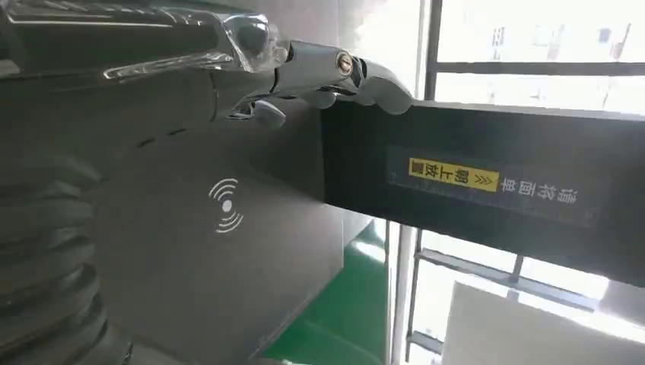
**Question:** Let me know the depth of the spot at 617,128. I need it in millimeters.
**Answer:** I'd say 226 mm.

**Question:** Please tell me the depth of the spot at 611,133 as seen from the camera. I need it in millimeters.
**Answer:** 229 mm.

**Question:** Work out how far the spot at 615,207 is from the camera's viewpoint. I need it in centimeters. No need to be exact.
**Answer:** The depth is 24 cm.

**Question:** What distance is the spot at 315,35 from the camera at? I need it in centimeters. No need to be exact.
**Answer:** The spot at 315,35 sits about 32 cm away.

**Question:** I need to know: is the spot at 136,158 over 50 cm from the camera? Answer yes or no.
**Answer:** No

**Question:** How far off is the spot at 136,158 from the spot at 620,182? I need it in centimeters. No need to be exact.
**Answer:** Estimated: 34 cm.

